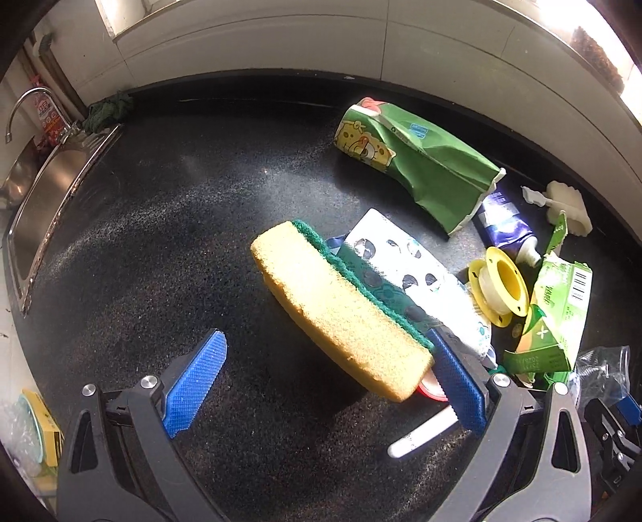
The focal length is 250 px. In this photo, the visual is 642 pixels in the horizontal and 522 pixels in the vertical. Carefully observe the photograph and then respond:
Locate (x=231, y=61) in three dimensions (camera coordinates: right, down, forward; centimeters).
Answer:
(-11.8, -25.9, 22.7)

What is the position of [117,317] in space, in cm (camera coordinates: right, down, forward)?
(-18.9, 5.3, 16.5)

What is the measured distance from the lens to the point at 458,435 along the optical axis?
124 mm

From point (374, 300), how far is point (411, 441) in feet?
0.344

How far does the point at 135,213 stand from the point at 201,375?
0.716 feet

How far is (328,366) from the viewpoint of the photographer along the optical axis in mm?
150

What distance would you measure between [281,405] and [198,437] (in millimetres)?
74

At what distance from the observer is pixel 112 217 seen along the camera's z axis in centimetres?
20.8

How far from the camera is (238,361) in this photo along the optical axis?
0.501 ft

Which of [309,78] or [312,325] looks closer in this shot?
[312,325]

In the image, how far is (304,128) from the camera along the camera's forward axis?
0.234 m

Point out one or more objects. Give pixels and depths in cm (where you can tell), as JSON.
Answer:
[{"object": "tap", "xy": [51, 96]}, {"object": "crushed green carton", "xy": [420, 161], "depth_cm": 16.2}, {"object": "tube", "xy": [506, 229], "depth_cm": 16.7}, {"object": "steel sink", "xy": [47, 192]}, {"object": "green cloth", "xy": [108, 112]}, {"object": "black counter", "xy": [180, 241], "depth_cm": 19.0}]

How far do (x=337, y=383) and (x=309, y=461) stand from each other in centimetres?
6.2

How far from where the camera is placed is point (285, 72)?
8.85 inches

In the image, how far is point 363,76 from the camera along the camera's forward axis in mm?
213

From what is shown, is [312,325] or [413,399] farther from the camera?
[413,399]

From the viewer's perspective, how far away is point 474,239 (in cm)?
17.9

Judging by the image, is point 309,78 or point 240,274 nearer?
point 240,274
